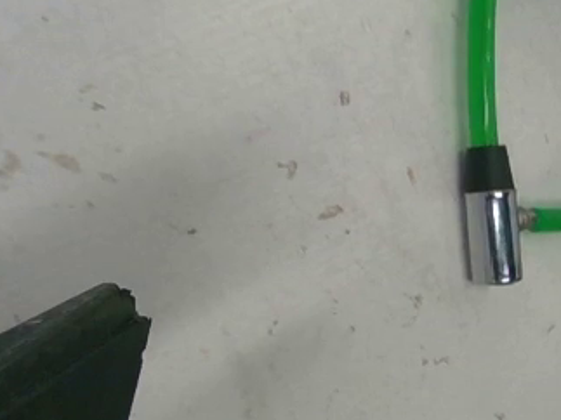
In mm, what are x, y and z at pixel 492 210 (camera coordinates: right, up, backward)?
(88, 0, -304)

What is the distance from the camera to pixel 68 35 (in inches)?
9.60

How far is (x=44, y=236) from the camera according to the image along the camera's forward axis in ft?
0.779

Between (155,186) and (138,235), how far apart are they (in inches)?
0.67

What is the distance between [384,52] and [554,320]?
151mm

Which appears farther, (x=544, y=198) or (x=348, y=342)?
(x=544, y=198)

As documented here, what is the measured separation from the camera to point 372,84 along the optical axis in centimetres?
29.8

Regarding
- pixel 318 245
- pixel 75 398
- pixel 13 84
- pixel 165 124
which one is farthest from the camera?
pixel 318 245

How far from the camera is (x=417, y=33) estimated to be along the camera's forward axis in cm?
31.1

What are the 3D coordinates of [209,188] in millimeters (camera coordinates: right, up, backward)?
(-23, 7, -263)

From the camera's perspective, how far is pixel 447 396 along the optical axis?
31.0 cm

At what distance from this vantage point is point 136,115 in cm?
25.3

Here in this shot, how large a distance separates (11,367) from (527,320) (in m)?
0.275

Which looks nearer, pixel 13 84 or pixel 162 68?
pixel 13 84

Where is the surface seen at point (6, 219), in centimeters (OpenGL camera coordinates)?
(-8.0, -0.3, -23.3)

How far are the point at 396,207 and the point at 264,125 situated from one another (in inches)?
2.60

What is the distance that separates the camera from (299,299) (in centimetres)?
27.8

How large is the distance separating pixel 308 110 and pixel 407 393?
12.0 cm

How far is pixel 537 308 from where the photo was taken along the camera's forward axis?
1.109 ft

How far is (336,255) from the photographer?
28.7 cm

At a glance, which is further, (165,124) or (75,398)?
(165,124)

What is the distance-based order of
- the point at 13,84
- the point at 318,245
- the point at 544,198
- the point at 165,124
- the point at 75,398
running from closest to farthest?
1. the point at 75,398
2. the point at 13,84
3. the point at 165,124
4. the point at 318,245
5. the point at 544,198

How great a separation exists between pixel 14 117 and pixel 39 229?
0.113 ft
